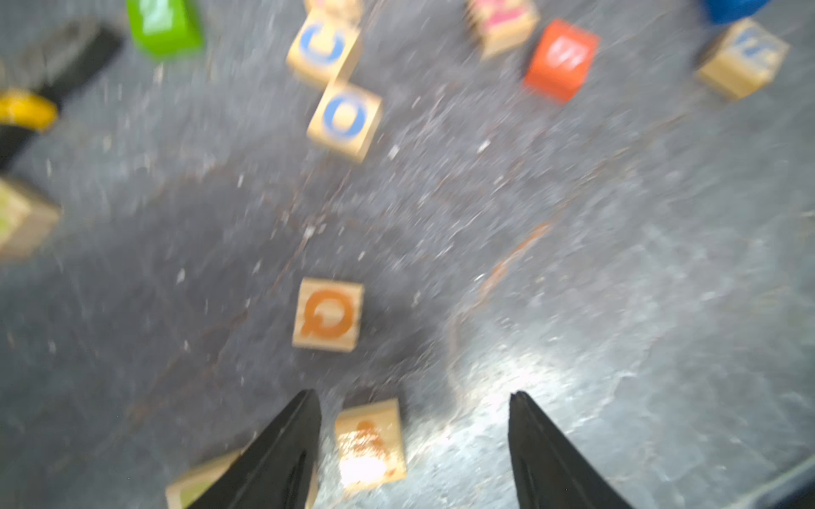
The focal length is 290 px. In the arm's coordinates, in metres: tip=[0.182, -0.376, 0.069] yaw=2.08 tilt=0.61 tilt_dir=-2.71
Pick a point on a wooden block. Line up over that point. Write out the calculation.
Wooden block: at (369, 426)
Going straight down, the gripper lands at: (405, 364)
Gap right in the picture ~ -0.018 m
Gap up in the picture ~ -0.023 m
Picture right, in the arm's axes = (cos(yaw), sin(yaw)) = (cos(2.08), sin(2.08)) = (-0.487, 0.873)
Picture up, in the arm's axes = (-sin(yaw), cos(yaw)) = (-0.873, -0.487)
Move = gap right * picture right + gap up * picture up = -0.018 * (-0.487, 0.873) + (-0.023) * (-0.873, -0.487) = (0.029, -0.005) m
Target = tip + move = (0.182, -0.376) + (0.029, -0.005) = (0.211, -0.381) m
Distance to move = sqrt(0.029**2 + (-0.005)**2) = 0.029 m
Lined up before moving (within 0.02 m)? 0.029 >= 0.02, so no
